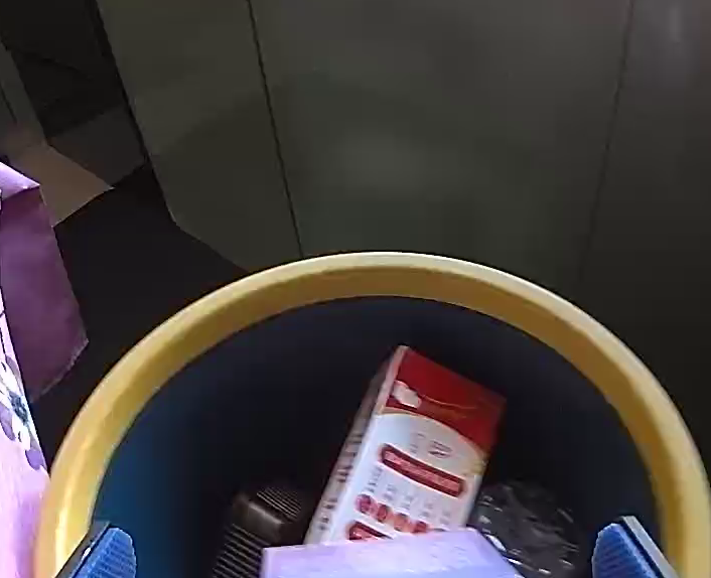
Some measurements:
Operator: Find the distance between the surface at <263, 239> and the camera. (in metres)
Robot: 0.976 metres
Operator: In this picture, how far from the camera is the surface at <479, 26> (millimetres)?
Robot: 453 millimetres
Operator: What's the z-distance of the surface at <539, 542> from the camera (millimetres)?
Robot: 239 millimetres
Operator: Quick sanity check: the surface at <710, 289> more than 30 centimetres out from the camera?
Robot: yes
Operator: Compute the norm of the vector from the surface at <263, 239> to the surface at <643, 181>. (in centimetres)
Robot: 65.2 centimetres
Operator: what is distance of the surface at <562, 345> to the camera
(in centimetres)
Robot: 23.7 centimetres
